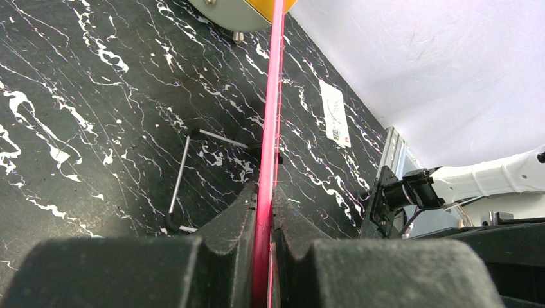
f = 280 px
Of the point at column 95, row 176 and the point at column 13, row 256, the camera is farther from the point at column 95, row 176.
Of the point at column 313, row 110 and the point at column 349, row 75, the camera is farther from the point at column 349, row 75.
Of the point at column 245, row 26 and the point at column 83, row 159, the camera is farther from the point at column 245, row 26.
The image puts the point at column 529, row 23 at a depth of 59 cm.
